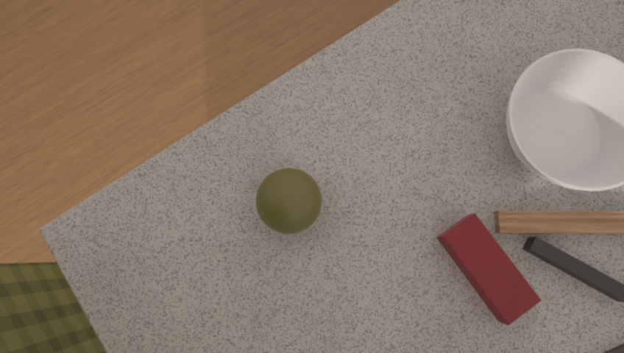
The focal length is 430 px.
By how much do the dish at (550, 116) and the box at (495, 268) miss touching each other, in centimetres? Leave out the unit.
6

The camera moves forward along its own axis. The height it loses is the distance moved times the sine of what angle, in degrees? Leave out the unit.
80

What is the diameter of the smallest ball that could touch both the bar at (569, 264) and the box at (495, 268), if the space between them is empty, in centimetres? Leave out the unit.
2

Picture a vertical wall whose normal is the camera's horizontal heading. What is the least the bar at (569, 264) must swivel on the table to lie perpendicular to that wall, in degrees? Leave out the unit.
56

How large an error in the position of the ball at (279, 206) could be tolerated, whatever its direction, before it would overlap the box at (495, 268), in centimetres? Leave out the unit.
10

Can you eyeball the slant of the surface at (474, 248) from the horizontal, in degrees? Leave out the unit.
0

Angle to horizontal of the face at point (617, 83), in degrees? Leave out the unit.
69

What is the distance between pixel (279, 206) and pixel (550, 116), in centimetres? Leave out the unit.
26

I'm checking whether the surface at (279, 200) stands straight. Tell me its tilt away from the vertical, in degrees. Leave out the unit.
78

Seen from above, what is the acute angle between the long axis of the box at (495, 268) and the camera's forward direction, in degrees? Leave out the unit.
30

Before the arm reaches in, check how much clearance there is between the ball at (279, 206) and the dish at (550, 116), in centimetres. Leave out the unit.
16

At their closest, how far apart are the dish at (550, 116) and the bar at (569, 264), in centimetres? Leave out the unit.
5

